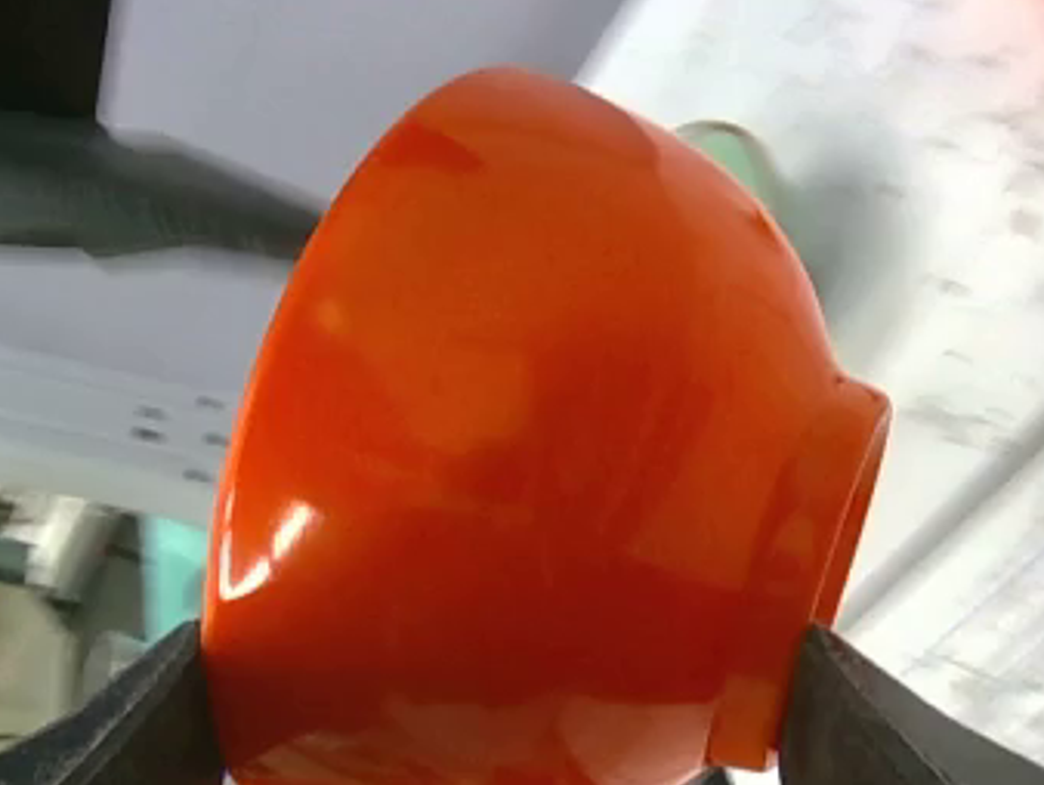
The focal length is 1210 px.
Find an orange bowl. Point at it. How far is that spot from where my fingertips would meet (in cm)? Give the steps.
Where the fingertips would meet: pixel (507, 654), depth ≈ 14.9 cm
Orange bowl: pixel (551, 458), depth ≈ 12.3 cm
Ahead = object depth − fingertip depth = 12.3 − 14.9 = -2.6 cm
Right of the fingertips ≈ 0.5 cm
Down from the fingertips ≈ -2.3 cm
Straight-line distance = √(ahead² + right² + down²) = √((-2.6)² + 0.5² + (-2.3)²) = 3.5 cm
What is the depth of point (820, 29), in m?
0.55
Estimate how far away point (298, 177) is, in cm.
81.5
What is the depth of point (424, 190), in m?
0.13
